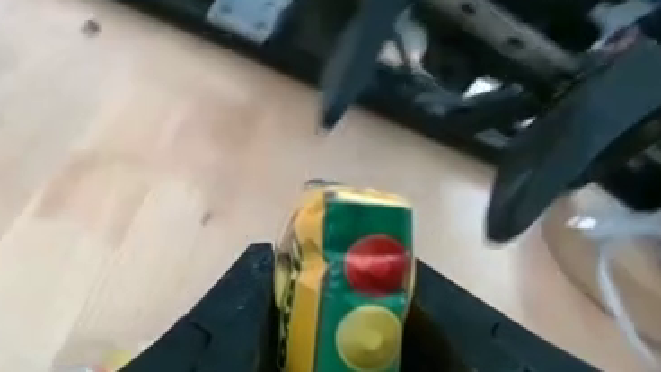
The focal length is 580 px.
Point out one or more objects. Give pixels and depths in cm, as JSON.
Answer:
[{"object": "yellow oblong box", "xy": [343, 292], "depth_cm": 7.5}]

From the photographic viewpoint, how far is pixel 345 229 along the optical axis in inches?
3.02

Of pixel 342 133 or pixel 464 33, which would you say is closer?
pixel 464 33

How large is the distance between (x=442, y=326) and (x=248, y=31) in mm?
401

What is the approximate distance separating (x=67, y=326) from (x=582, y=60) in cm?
21.2

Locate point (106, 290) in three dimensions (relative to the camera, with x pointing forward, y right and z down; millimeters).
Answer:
(245, -97, 45)

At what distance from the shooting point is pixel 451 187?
443 millimetres

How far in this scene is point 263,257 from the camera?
0.324ft

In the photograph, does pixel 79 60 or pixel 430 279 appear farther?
pixel 79 60

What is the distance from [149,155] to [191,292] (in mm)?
95

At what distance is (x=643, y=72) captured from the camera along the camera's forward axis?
0.562ft

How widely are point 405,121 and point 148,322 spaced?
294 millimetres

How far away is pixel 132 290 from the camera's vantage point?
251 mm

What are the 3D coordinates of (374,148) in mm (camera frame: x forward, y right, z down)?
(438, 31, -28)

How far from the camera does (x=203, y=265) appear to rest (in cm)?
28.0

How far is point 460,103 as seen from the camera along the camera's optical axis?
485mm

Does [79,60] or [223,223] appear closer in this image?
[223,223]

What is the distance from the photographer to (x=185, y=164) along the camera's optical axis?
0.329m
